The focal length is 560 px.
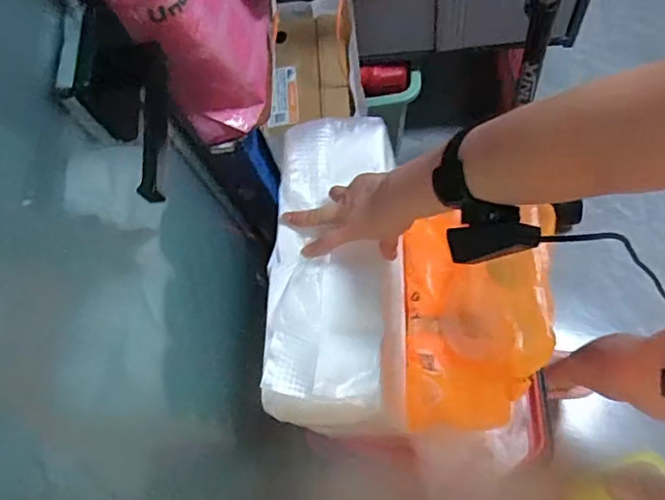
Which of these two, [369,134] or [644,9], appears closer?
[369,134]

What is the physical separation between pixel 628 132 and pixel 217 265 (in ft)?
1.923

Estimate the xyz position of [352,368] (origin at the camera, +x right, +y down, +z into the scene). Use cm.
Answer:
(2.0, 12.4, 57.8)

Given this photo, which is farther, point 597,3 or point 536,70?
point 597,3

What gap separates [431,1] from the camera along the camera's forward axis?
3.308ft

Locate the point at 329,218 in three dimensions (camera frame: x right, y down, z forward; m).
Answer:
(-0.004, -0.034, 0.608)

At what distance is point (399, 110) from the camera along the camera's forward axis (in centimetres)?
116.5

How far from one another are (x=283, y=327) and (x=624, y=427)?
3.103 feet

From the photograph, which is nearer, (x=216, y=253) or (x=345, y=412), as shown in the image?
(x=345, y=412)

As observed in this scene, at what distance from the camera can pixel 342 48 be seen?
840 millimetres

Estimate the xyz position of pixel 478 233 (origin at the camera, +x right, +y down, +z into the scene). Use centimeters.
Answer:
(11.7, -1.3, 44.4)

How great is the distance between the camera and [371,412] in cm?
56.0

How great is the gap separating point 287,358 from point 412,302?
0.299m

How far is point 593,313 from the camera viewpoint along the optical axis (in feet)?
4.091

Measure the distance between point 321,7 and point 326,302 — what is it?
1.775 ft

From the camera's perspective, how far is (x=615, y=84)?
32.0cm

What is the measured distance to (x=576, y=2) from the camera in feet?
3.385

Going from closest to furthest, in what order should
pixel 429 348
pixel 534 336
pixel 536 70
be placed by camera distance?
pixel 534 336
pixel 429 348
pixel 536 70

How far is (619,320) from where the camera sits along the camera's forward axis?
1233 millimetres

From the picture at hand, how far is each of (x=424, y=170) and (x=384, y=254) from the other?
6.42 inches

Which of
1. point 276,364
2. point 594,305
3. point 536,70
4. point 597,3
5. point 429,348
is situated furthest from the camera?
point 597,3

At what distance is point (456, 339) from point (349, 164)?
0.294m

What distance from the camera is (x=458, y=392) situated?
0.719 metres
